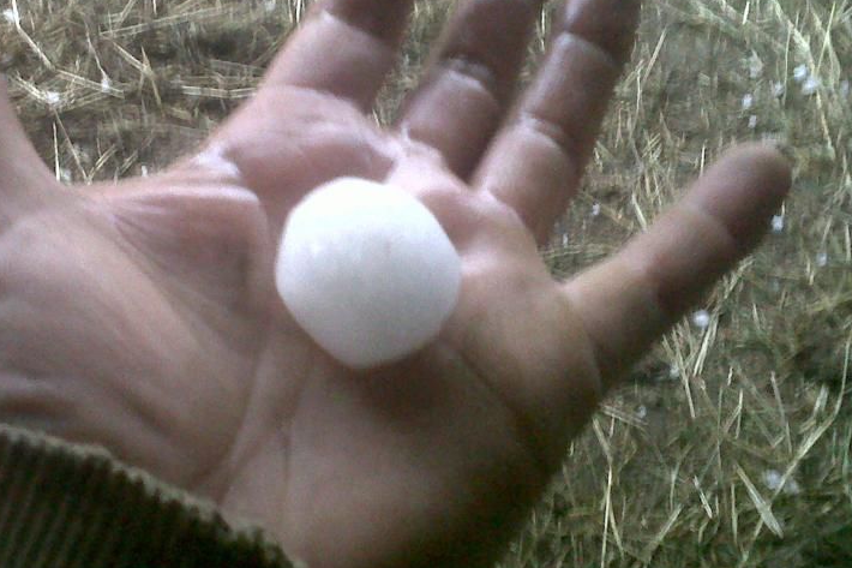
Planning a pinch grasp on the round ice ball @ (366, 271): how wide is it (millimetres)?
44 millimetres.
